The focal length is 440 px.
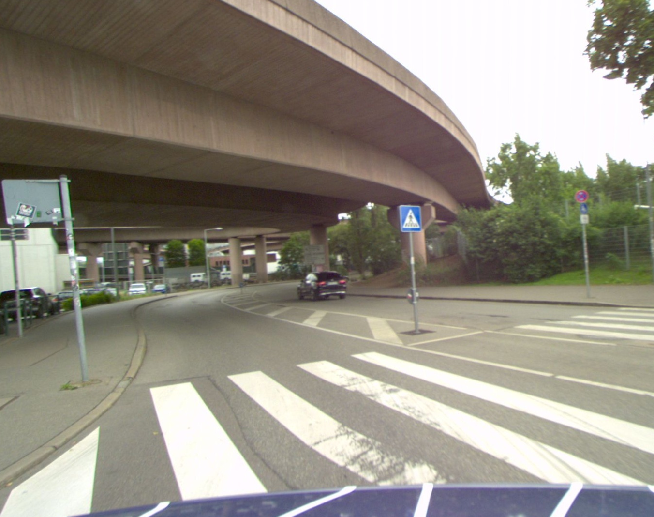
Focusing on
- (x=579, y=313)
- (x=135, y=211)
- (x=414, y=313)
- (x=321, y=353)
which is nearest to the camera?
(x=321, y=353)

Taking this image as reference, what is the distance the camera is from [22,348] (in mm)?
13576

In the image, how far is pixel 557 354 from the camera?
7279 millimetres

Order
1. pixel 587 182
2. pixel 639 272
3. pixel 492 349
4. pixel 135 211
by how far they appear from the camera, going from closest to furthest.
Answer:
pixel 492 349 → pixel 639 272 → pixel 135 211 → pixel 587 182

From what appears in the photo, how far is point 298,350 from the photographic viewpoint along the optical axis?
32.4 ft

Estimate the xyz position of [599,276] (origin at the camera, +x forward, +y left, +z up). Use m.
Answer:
(18.65, -13.01, -0.83)

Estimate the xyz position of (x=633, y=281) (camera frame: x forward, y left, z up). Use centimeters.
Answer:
(1661, -1329, -101)

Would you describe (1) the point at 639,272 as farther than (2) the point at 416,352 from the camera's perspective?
Yes

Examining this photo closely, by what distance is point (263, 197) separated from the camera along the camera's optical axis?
1339 inches

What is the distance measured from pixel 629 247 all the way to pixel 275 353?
55.6 ft

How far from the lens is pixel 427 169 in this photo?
31664mm

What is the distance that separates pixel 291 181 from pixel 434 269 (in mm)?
15586

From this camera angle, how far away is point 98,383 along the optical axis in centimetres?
808

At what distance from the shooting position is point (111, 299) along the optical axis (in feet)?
123

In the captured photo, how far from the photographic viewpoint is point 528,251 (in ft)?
70.4

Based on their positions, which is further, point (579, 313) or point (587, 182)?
point (587, 182)

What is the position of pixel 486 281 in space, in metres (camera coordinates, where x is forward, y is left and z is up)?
(25.93, -10.04, -1.42)

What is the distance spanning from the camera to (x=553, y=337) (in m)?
8.81

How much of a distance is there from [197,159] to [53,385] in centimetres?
917

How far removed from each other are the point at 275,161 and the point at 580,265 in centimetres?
1538

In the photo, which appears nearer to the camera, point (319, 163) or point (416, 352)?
point (416, 352)

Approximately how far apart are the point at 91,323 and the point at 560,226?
21.6 meters

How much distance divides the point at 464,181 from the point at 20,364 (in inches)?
1383
